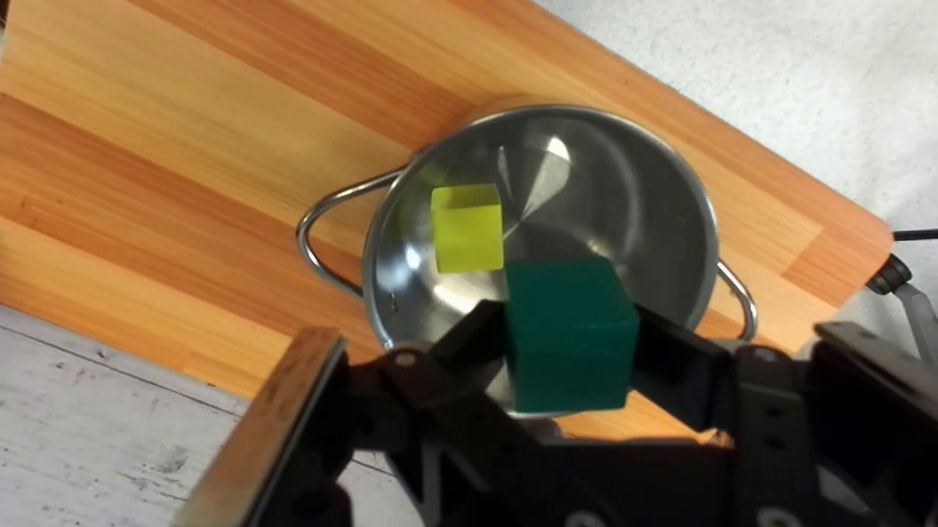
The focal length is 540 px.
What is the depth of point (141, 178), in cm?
24.8
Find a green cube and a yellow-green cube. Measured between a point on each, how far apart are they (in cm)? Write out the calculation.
Green cube: at (571, 337), depth ≈ 13.2 cm
Yellow-green cube: at (469, 234), depth ≈ 22.0 cm
Offset in the image plane ≈ 3.9 cm
Depth offset = 22.0 − 13.2 = 8.8 cm
Total distance = √(offset in the image plane² + depth offset²) = √(3.9² + 8.8²) = 9.6 cm
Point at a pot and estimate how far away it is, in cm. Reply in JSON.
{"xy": [645, 219], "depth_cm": 22.3}
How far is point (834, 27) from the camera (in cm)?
76.3
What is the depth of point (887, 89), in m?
0.80
